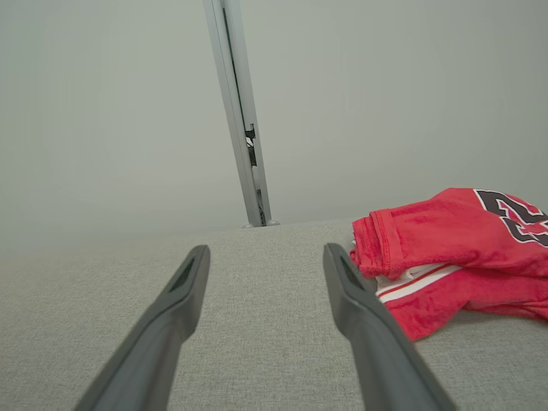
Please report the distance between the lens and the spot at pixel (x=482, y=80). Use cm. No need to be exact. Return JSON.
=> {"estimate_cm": 59}
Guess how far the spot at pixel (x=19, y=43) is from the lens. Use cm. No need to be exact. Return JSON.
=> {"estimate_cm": 58}
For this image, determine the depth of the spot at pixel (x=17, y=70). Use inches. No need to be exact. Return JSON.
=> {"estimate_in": 24}
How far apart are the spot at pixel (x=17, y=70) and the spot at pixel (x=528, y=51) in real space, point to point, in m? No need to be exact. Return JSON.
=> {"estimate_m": 1.10}
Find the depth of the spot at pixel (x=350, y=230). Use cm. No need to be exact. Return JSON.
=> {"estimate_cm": 41}
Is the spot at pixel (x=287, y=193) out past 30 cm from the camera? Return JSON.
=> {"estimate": true}
